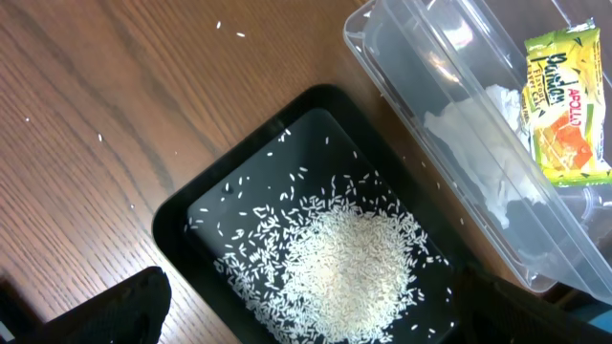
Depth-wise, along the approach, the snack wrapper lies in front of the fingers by 18.7 centimetres.
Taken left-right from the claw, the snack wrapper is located 21.3 centimetres right.
